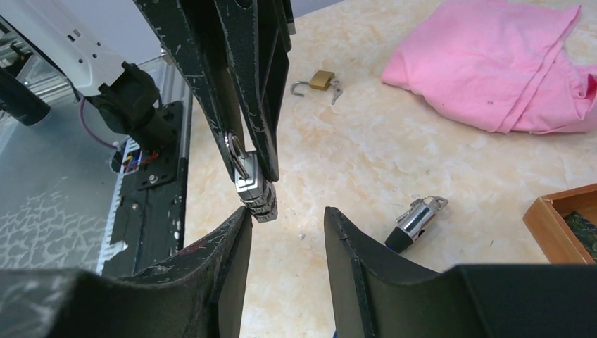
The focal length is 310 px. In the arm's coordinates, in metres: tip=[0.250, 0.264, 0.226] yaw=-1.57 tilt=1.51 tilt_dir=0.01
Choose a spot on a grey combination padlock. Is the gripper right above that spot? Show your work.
Grey combination padlock: pixel (255, 189)
Spot straight below the gripper: (342, 311)
Gap right in the image: about -0.009 m
Gap up in the image: about 0.000 m
Image right, in the arm's axes = (cos(yaw), sin(yaw)) = (cos(-1.57), sin(-1.57)) = (0.001, -1.000)
Image up, in the arm's axes = (-sin(yaw), cos(yaw)) = (1.000, 0.001)
Move = gap right * image right + gap up * image up = -0.009 * (0.001, -1.000) + 0.000 * (1.000, 0.001) = (0.000, 0.009) m
New position = tip + move = (0.250, 0.264) + (0.000, 0.009) = (0.250, 0.273) m
Length of the move = sqrt(0.000^2 + 0.009^2) = 0.009 m
Lined up (within 0.02 m)? 0.009 < 0.02, so yes
